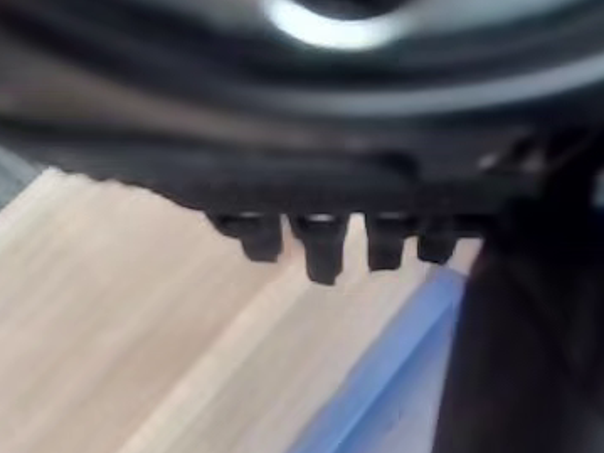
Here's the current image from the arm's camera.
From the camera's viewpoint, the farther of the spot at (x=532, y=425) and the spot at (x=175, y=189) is the spot at (x=175, y=189).
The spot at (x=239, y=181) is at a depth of 6.5 centimetres.
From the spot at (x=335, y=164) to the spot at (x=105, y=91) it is 3.7 centimetres.
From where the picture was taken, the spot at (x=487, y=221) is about 5.8 centimetres away.
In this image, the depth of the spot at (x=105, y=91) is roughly 7.6 centimetres.
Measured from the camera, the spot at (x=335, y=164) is 5.8 centimetres away.
